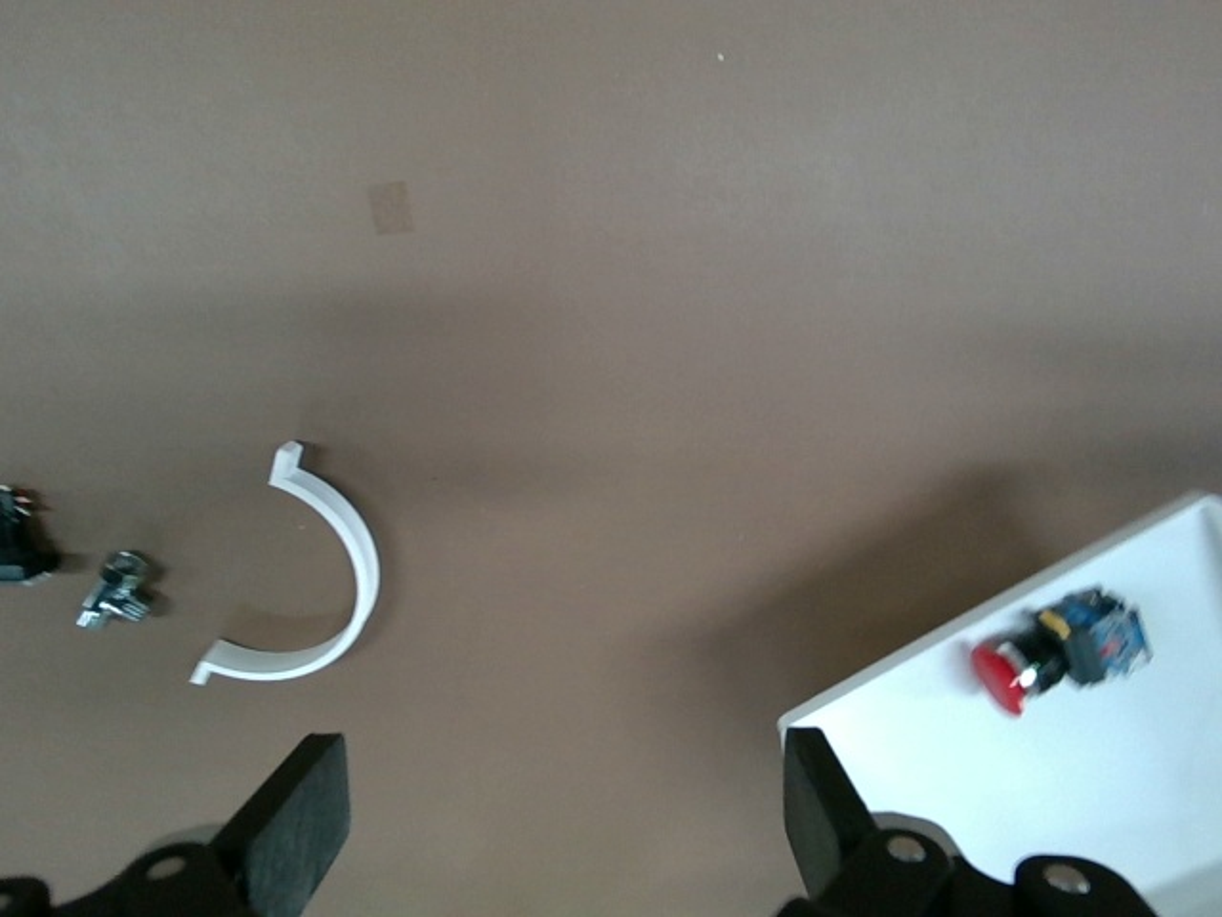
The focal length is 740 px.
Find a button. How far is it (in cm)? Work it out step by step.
Position in the image: (1054, 656)
Endpoints: (978, 679), (1141, 617)
Apparent size = sqrt((1141 - 978)**2 + (679 - 617)**2) = 174 px
Physical size ~ 8.8 cm
Depth = focal length * physical size / apparent size = 740 * 8.8 / 174 = 37.4 cm
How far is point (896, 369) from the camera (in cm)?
49.1
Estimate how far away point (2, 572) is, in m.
0.49
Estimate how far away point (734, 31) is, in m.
0.43
